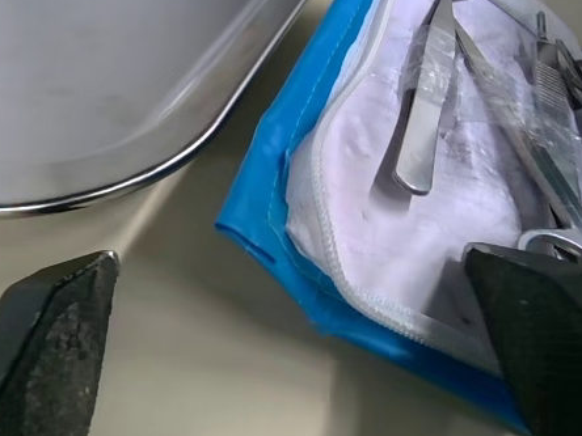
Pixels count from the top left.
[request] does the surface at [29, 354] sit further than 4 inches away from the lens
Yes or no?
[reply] No
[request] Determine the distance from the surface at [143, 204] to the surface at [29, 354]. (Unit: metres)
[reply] The vector from the surface at [143, 204] to the surface at [29, 354] has a length of 0.065 metres.
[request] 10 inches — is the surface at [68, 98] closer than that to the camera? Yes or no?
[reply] Yes
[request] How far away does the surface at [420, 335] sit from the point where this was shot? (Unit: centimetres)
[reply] Relative to the camera, the surface at [420, 335] sits at a depth of 9.6 centimetres.
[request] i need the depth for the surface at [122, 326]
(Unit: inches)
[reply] The camera sees the surface at [122, 326] at a depth of 3.9 inches.
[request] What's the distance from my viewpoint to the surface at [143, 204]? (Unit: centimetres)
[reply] The estimated depth of the surface at [143, 204] from the camera is 12.2 centimetres.
